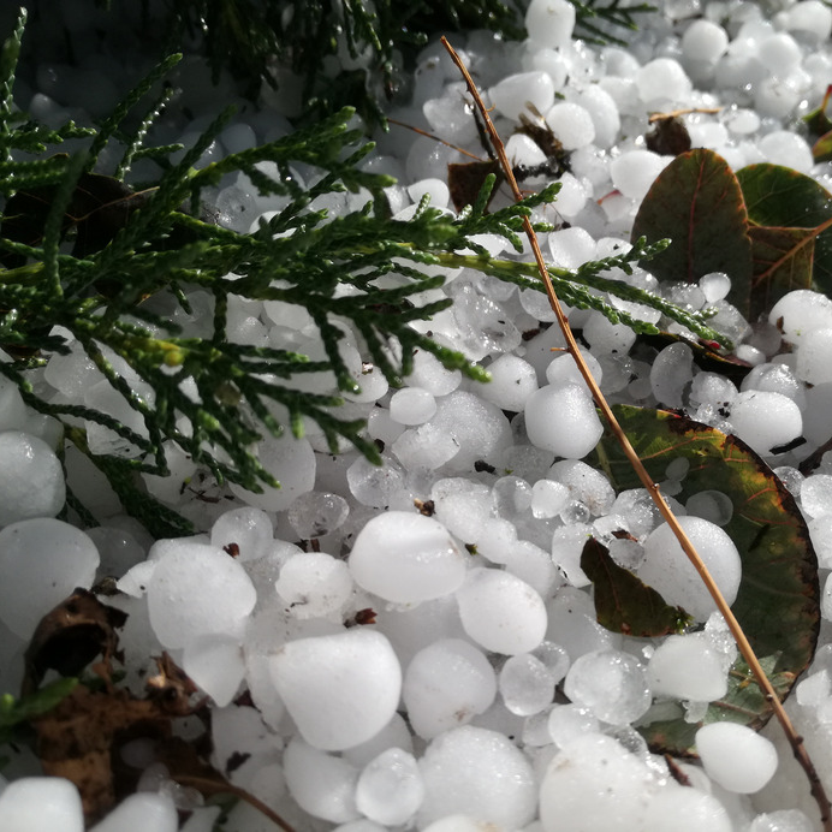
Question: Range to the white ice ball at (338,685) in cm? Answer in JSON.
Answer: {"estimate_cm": 12.4}

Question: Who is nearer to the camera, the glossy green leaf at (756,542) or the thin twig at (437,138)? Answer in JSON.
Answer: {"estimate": "glossy green leaf"}

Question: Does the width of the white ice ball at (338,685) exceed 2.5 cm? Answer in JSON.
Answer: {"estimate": false}

